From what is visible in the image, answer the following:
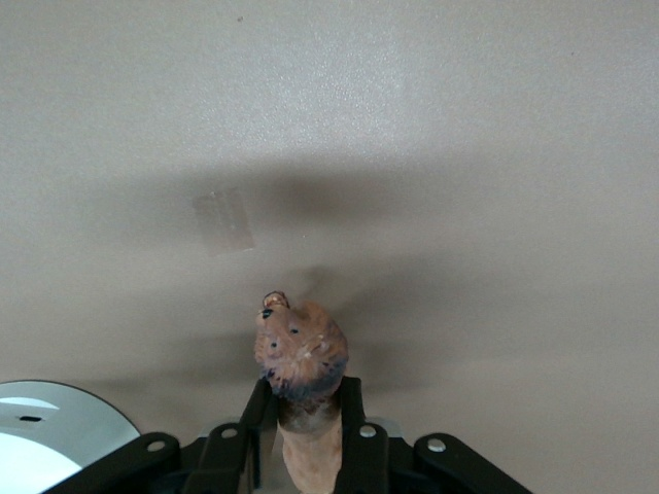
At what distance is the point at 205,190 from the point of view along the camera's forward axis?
18.0 centimetres

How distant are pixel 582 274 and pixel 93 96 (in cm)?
24.1

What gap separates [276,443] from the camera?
0.213 m

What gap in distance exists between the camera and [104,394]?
0.666 feet

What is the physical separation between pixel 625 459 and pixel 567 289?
0.113 metres

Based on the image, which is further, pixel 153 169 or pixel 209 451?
pixel 153 169

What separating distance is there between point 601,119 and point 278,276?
0.540ft

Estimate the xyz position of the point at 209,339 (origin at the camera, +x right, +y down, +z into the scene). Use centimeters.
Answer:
(-6.1, 4.3, 19.8)

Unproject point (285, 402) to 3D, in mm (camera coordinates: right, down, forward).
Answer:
(-17, 56, 148)

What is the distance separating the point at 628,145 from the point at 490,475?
0.167 m

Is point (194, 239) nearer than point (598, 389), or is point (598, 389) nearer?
point (194, 239)

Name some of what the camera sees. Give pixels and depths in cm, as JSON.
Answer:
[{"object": "lion statue", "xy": [301, 355], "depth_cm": 13.3}]

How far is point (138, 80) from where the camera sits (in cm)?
16.8

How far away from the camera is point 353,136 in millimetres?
177

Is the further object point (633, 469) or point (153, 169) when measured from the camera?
point (633, 469)

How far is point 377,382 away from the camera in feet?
0.678

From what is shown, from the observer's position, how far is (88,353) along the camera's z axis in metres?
0.197

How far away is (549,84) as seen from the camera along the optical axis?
0.573 ft
